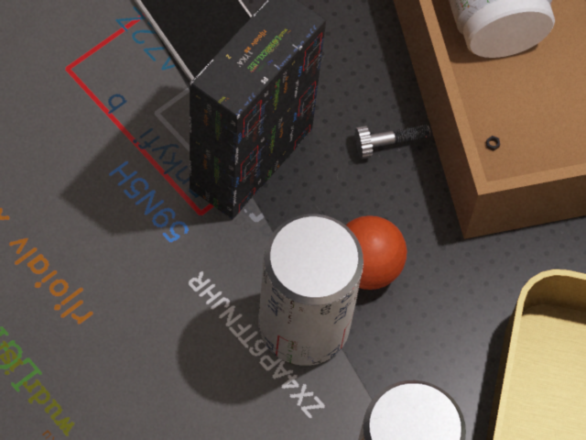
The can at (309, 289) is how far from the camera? 1.22m.
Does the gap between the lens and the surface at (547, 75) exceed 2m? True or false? False.
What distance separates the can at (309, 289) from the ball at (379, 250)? 0.11m.
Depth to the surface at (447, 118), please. 1.35m.
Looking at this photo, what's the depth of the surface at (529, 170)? 1.40m.
